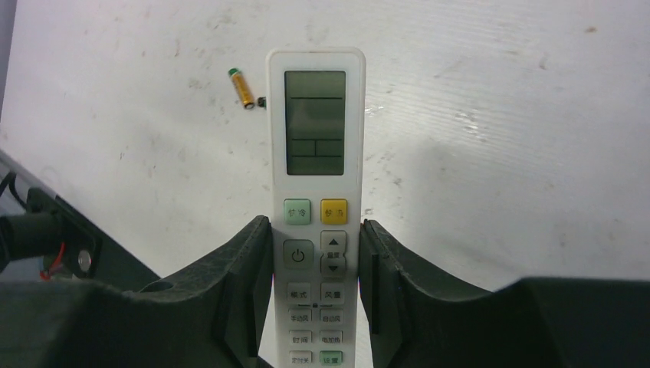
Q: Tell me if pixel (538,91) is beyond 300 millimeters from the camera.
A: no
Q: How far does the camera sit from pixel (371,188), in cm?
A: 26.7 centimeters
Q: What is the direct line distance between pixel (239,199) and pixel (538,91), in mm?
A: 263 millimeters
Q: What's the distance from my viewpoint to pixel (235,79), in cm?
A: 32.3 centimeters
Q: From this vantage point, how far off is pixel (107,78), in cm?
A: 43.7 centimeters
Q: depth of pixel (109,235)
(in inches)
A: 17.3 inches
